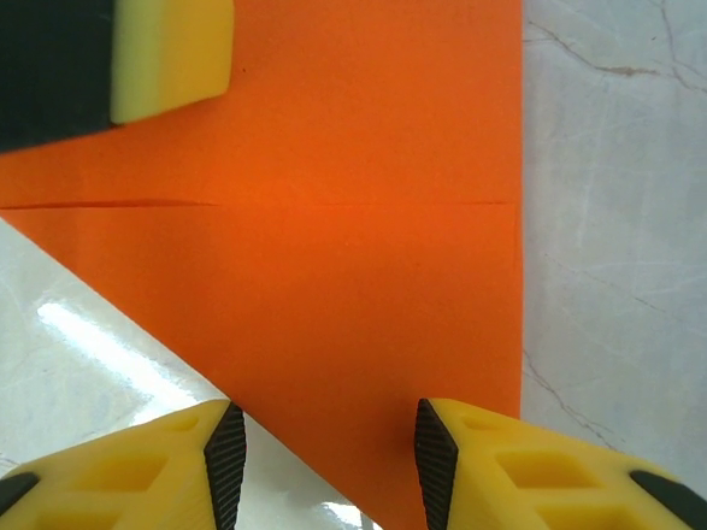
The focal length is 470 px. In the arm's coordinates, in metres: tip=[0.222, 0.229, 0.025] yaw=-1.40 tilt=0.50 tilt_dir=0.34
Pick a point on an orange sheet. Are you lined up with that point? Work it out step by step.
Orange sheet: pixel (310, 228)
Going straight down, the gripper lands at: (335, 401)
Gap right in the picture ≈ -0.005 m
Gap up in the picture ≈ 0.039 m
Picture right, in the arm's axes = (cos(yaw), sin(yaw)) = (cos(-1.40), sin(-1.40)) = (0.170, -0.985)
Picture up, in the arm's axes = (-sin(yaw), cos(yaw)) = (0.985, 0.170)
Move = gap right × picture right + gap up × picture up = -0.005 × (0.170, -0.985) + 0.039 × (0.985, 0.170) = (0.038, 0.012) m
Goal = tip + move = (0.222, 0.229) + (0.038, 0.012) = (0.260, 0.241) m
Length of the move = √(0.038² + 0.012²) = 0.040 m
Lined up (within 0.02 m)? 0.040 ≥ 0.02, so no
